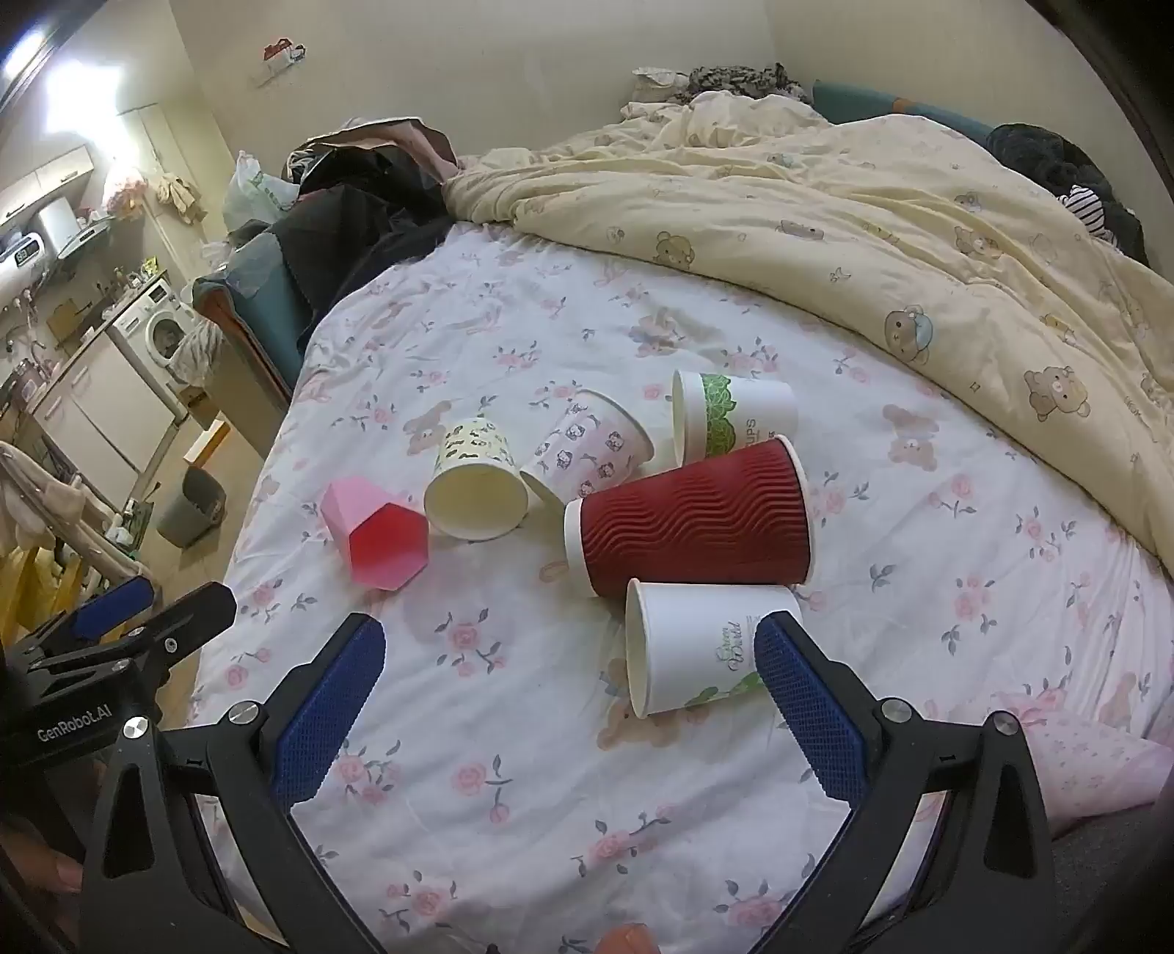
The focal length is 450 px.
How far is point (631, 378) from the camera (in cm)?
40.5
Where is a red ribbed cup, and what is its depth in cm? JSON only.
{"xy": [690, 517], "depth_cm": 22.1}
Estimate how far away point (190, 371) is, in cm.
66.7
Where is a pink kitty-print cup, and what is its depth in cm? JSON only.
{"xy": [591, 444], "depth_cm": 28.4}
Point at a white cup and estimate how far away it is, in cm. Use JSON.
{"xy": [704, 646], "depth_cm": 18.3}
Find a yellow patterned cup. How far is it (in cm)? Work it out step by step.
Location: (473, 478)
Edge pixels: (424, 505), (515, 463)
Span in the image = sqrt((515 - 424)^2 + (505 - 463)^2) = 100 px
Physical span: about 6.8 cm
Depth = focal length * physical span / span in the image = 450 * 6.8 / 100 = 30.6 cm
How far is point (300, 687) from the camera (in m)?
0.073
